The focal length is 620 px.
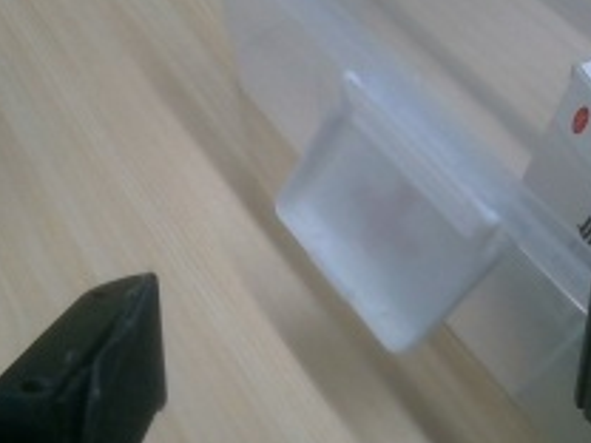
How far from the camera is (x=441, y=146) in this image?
16.6 centimetres

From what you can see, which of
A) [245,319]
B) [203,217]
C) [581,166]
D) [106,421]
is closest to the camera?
[106,421]

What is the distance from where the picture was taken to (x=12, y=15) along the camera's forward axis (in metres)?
0.343

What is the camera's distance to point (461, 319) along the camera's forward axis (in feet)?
0.747

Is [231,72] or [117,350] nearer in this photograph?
[117,350]

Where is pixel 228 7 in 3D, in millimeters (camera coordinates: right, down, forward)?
(-28, -91, 272)

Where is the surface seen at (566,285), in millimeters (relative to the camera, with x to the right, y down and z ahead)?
(67, 16, 150)

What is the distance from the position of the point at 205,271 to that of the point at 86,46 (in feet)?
0.484

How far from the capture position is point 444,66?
12.25 inches

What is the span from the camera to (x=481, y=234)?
0.519 feet

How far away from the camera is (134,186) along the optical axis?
0.934ft

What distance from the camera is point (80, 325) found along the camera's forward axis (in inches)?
3.20

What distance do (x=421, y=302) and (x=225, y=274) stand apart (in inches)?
4.17

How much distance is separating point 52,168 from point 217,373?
5.05 inches

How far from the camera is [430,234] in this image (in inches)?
6.77

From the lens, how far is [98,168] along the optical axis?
11.43 inches

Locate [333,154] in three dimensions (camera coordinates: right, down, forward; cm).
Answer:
(1.2, -2.0, 19.3)

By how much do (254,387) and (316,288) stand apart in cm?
4.8

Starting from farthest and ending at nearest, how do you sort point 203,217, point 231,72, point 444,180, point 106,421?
point 231,72
point 203,217
point 444,180
point 106,421

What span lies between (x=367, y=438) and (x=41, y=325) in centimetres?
13.9

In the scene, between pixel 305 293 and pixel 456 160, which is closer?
pixel 456 160

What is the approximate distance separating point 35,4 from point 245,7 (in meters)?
0.159

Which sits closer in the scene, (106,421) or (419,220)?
(106,421)
